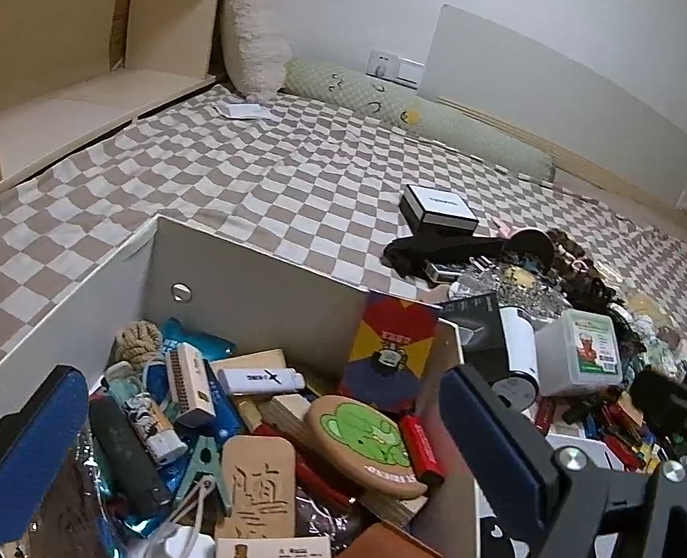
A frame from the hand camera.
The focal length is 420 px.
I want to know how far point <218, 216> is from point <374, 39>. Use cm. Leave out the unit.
92.7
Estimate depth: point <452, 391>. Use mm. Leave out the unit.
105
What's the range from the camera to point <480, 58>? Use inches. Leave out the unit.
44.9
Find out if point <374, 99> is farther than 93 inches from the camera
no
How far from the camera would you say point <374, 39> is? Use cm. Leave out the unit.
114.9
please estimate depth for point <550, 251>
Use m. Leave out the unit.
0.644
